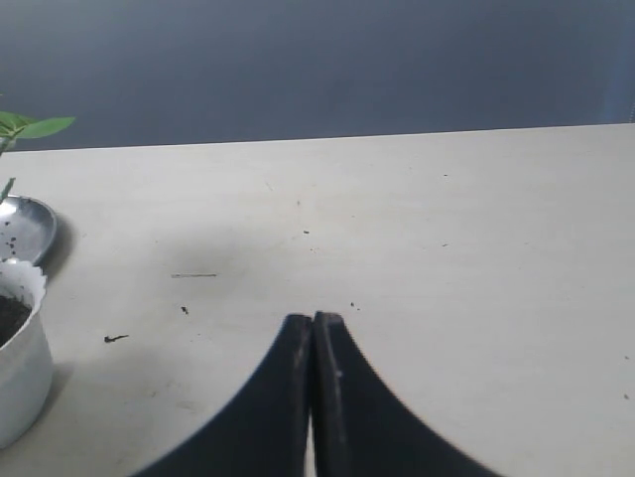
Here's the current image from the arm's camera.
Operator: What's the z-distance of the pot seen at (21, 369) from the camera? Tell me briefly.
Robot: 292 mm or so.
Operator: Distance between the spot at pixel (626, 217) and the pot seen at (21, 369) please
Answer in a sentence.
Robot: The distance is about 502 mm.
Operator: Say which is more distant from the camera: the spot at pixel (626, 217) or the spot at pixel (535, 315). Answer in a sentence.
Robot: That's the spot at pixel (626, 217).
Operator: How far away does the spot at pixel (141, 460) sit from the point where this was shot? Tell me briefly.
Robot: Close to 295 mm.
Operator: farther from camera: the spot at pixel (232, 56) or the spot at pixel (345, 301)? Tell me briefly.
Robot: Probably the spot at pixel (232, 56).
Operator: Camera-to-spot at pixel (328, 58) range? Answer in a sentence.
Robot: I'd estimate 890 mm.
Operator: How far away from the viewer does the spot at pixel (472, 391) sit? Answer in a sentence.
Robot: Its depth is about 317 mm.
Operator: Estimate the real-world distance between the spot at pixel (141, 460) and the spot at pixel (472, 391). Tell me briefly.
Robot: 209 mm
